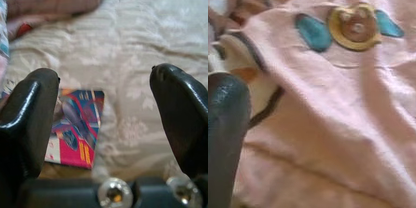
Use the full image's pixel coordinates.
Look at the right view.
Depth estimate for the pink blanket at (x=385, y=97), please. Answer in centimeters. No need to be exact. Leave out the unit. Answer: 40
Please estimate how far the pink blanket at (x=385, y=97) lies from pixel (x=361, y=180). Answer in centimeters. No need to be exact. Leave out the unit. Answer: 10
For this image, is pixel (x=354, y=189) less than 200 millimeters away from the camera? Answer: No.
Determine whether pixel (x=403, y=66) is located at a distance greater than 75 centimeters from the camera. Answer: No.
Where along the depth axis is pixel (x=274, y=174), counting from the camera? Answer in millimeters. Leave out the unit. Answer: 347
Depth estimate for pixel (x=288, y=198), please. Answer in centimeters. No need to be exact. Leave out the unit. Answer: 34
